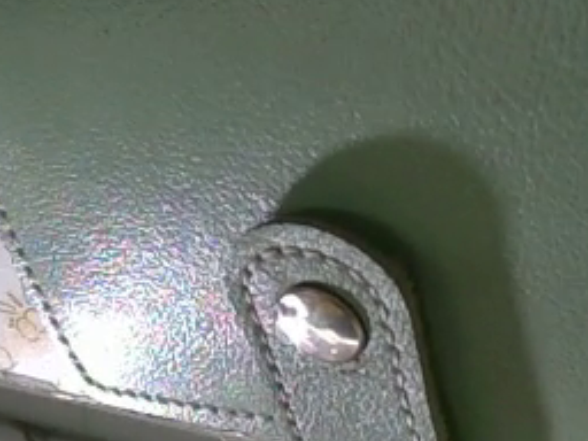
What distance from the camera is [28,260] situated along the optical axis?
12.1cm

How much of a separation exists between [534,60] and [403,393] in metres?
0.038

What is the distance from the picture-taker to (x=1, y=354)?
173 mm

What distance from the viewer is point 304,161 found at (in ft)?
0.287

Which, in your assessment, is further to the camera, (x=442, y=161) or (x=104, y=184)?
(x=104, y=184)

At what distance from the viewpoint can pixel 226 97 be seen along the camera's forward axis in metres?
0.088

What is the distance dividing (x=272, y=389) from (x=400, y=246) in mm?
26

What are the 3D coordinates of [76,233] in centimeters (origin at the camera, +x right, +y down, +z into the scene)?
(-2.7, 0.2, 11.2)

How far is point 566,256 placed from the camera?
8.0 cm

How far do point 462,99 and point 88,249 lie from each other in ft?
0.180

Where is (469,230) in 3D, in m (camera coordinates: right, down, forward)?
(0.017, 0.001, 0.084)

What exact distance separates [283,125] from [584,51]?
1.14 inches

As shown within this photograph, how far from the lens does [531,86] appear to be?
7.4 cm

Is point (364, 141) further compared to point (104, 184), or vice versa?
point (104, 184)

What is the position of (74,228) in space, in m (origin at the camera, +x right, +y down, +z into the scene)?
(-0.027, 0.001, 0.111)

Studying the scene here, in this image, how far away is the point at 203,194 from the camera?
0.096 metres

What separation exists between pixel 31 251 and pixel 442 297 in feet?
0.191

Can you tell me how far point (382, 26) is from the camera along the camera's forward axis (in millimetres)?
77

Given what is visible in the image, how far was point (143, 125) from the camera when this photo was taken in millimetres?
95
